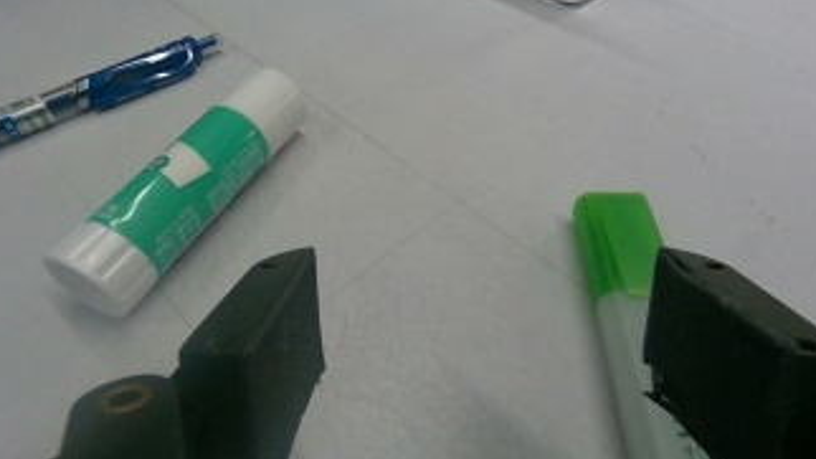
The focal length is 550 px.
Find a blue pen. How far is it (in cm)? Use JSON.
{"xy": [160, 67], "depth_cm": 22.9}
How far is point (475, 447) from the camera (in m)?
0.14
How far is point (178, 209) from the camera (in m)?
0.16
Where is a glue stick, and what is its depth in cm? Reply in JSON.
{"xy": [125, 247], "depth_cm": 14.9}
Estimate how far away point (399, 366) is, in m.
0.15
